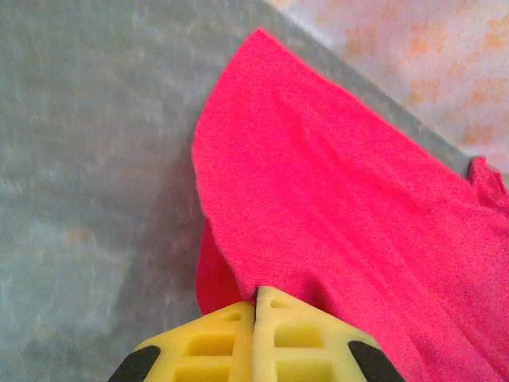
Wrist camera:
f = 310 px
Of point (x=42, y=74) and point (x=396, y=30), point (x=396, y=30) is higher.
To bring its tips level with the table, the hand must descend 158 mm.
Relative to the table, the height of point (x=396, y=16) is 93 mm.
